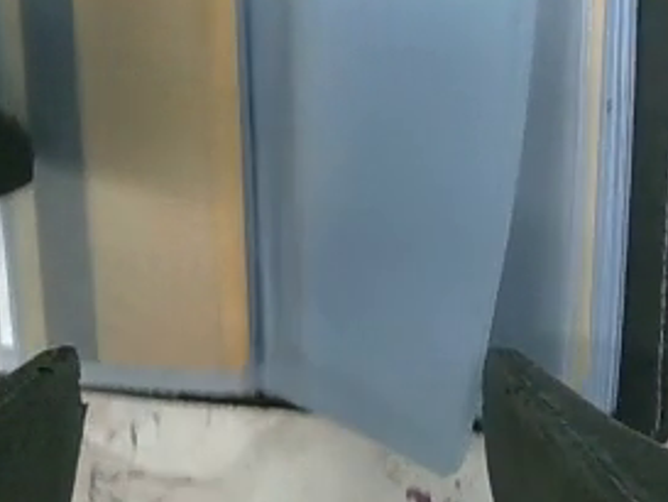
From the camera, how far is the spot at (228, 69)?

0.187 m.

From the camera, how far is the spot at (632, 251)?

0.173 m.

From the camera, how far is the spot at (617, 273)?

0.173 m.

